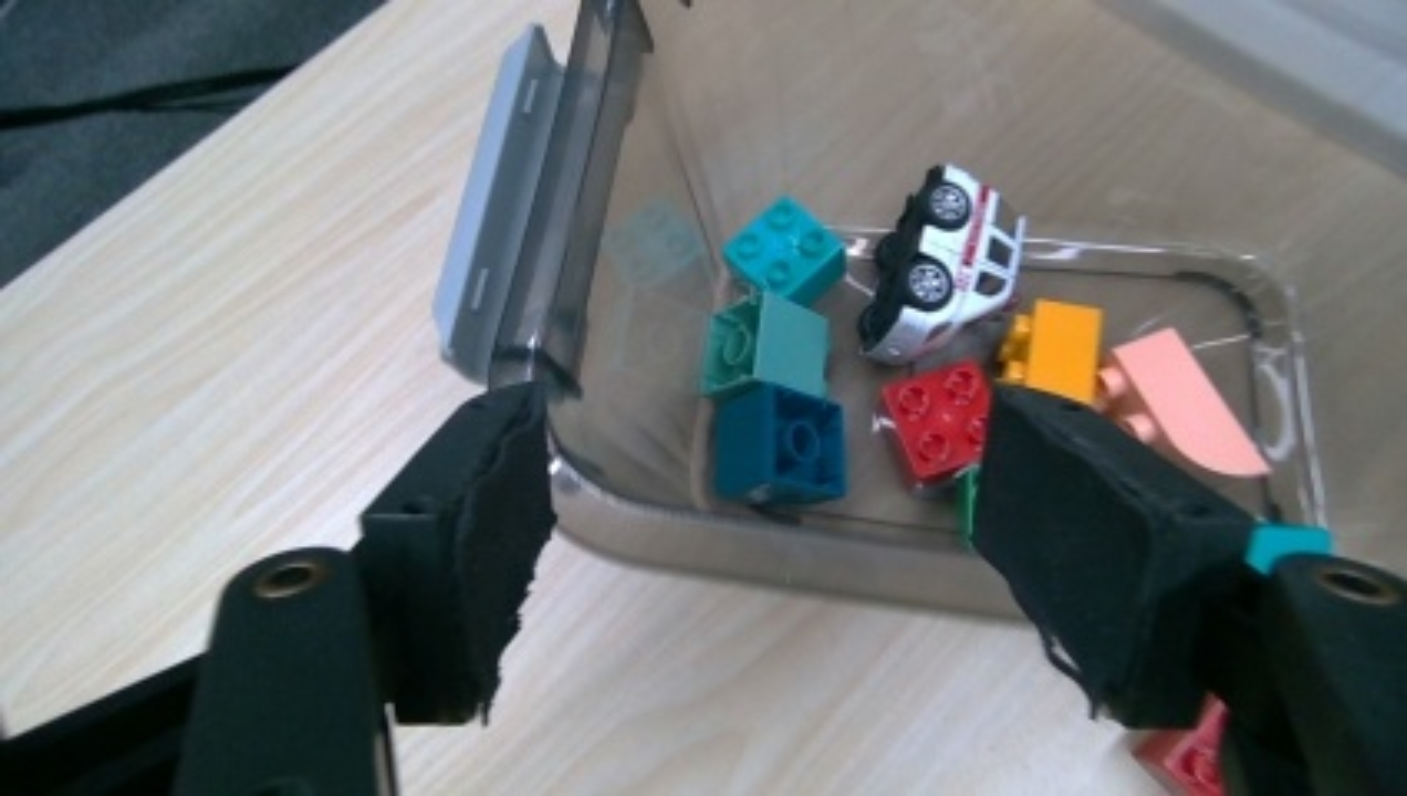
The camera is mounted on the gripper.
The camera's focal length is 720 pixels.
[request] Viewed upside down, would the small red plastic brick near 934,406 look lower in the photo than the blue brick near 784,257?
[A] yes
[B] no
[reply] [B]
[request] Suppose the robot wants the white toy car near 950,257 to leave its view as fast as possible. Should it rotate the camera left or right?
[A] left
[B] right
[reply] [A]
